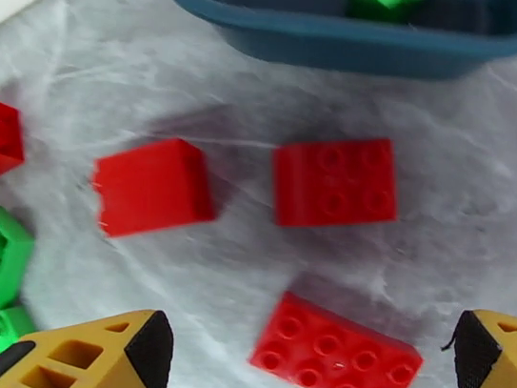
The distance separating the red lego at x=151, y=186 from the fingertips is 8.3 cm.
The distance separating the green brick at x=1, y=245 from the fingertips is 16.7 cm.
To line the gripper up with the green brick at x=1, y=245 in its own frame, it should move 15.7 cm left and 3.2 cm down.
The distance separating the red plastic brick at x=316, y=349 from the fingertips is 5.5 cm.
